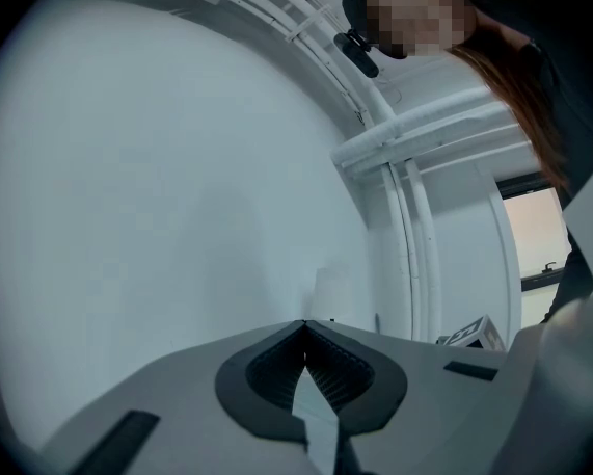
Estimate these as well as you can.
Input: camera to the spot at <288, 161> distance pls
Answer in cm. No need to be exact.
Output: Estimated at 73 centimetres.
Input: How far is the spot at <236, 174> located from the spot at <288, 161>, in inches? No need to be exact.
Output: Roughly 12 inches.
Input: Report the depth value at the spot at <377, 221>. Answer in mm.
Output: 1275 millimetres, roughly.
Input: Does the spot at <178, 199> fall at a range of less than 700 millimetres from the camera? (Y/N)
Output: Y.
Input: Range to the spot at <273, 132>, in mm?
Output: Around 702 millimetres.
